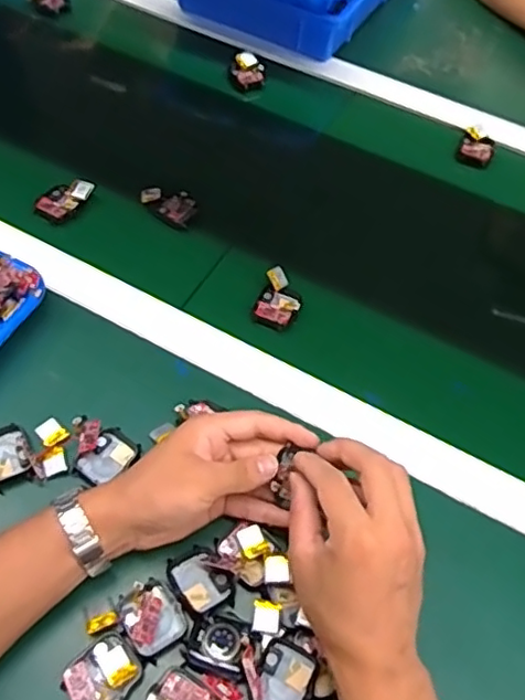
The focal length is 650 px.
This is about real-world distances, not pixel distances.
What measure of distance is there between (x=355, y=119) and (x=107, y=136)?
32.98 inches

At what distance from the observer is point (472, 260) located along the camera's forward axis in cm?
115.0

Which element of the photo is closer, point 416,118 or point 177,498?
point 177,498

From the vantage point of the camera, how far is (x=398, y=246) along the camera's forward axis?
118.7cm

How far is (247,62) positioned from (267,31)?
5.3 cm

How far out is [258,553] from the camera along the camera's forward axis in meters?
0.45

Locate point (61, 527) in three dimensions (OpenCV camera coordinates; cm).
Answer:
(-12.7, 11.2, 40.7)

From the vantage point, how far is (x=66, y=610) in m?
0.42

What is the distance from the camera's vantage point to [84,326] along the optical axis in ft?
1.78

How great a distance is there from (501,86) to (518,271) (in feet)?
1.19

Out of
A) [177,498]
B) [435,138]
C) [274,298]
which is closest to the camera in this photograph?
[177,498]

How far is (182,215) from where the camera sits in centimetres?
63.0

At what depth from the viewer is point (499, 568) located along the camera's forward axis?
0.47 meters

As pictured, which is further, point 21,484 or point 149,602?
point 21,484

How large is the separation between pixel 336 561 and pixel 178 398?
21.1 centimetres

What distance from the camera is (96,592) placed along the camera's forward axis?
431 millimetres

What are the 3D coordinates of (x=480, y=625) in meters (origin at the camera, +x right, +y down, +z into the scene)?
(0.151, 0.192, 0.458)

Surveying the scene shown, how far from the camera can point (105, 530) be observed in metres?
0.41

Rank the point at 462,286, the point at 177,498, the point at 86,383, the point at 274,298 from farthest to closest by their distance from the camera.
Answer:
the point at 462,286 → the point at 274,298 → the point at 86,383 → the point at 177,498

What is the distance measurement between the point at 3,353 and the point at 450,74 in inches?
24.54

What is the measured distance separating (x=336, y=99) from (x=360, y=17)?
0.379 ft

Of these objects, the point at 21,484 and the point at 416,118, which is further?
the point at 416,118

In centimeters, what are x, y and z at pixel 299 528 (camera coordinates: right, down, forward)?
(2.3, 11.1, 40.5)
